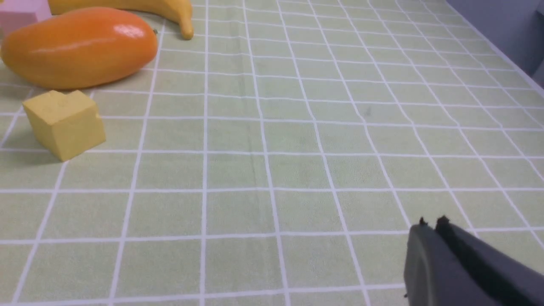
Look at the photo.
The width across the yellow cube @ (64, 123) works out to 0.05 meters.
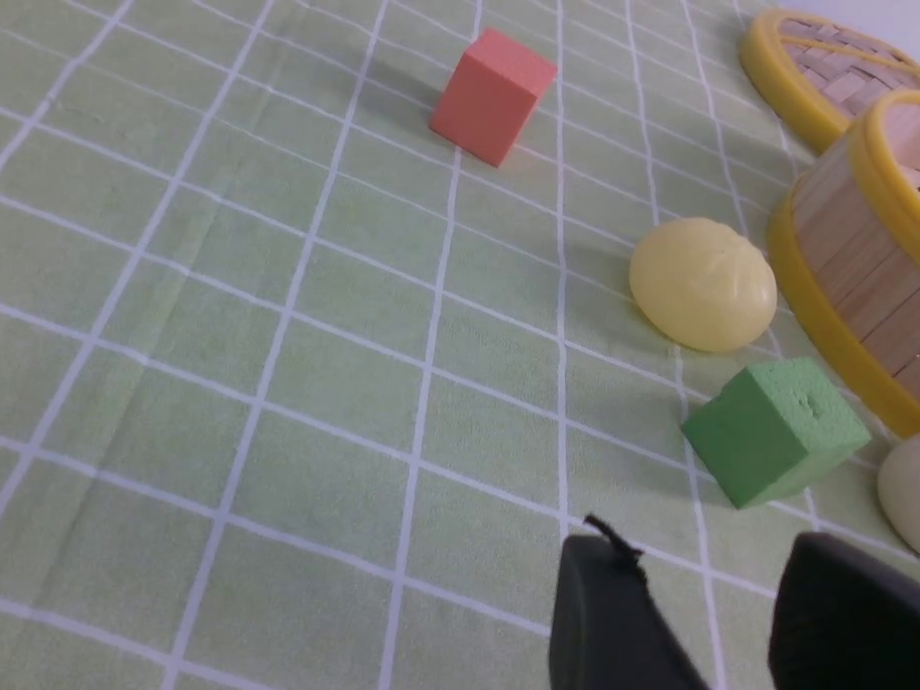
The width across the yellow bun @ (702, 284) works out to 0.06 meters.
